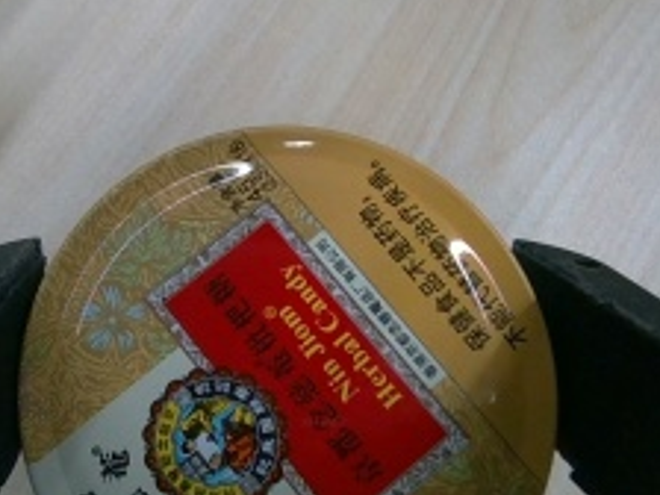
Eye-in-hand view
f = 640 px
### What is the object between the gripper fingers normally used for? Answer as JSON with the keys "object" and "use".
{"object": "candy tin", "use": "storing and carrying herbal candies"}

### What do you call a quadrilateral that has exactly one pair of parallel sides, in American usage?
It is called a trapezoid.

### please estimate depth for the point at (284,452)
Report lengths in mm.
76 millimeters.

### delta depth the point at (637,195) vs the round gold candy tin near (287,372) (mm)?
84 millimeters.

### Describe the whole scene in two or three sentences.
A round, shiny gold tin with a red label reading "Nin Jiom Herbal Candy" sits between two dark gripper fingers. The lid also carries Chinese text, a floral pattern and a colourful round emblem. Behind it is a pale surface with a wood-grain look.

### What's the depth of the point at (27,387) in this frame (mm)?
74 millimeters.

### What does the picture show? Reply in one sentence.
The picture shows a round, decorated container between two black gripper fingers, above a light wood-grain surface.

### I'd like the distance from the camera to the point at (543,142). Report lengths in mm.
159 millimeters.

